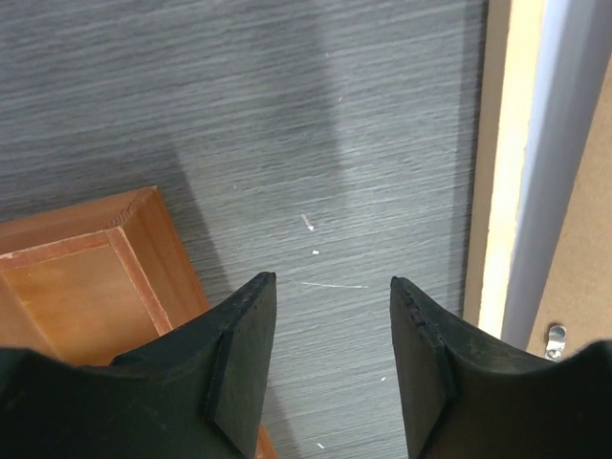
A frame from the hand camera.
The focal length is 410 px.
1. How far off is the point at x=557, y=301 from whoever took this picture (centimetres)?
I'd estimate 23.9 cm.
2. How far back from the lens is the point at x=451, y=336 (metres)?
It's about 0.085 m away.
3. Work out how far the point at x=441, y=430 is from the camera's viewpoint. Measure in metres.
About 0.072 m from the camera.
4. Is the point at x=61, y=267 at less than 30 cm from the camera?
yes
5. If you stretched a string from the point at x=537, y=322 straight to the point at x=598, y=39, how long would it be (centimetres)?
16.1 cm
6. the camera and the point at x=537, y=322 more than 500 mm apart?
no
